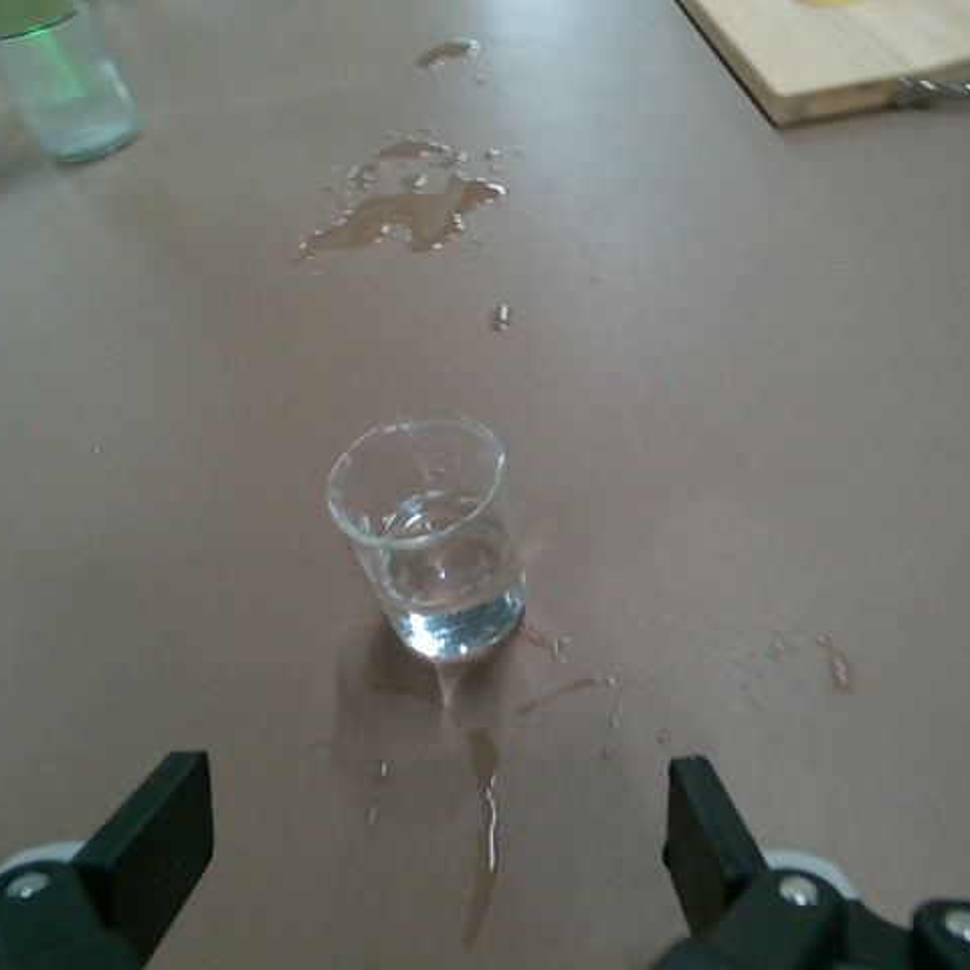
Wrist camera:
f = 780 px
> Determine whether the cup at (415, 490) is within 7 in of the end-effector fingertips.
yes
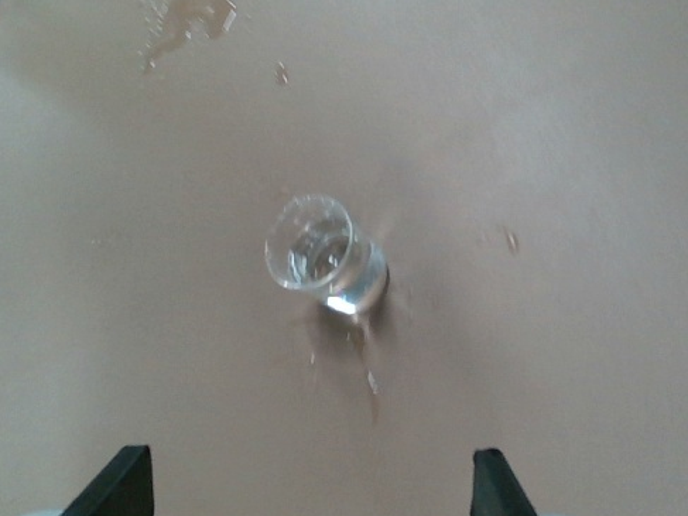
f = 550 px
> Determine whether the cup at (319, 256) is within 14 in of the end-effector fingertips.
yes
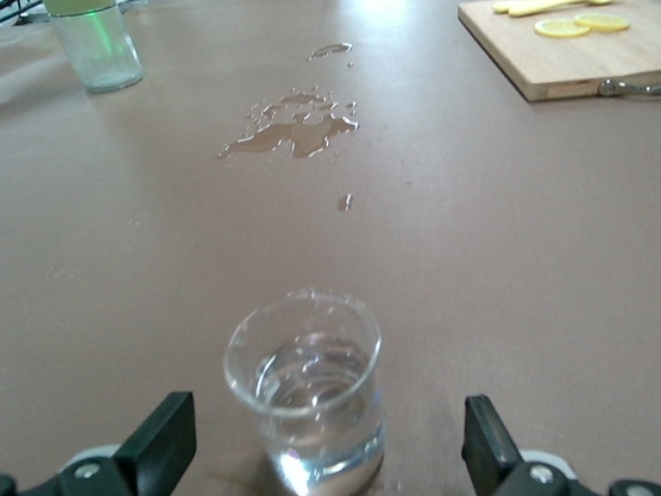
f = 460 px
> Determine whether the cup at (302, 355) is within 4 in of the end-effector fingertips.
yes
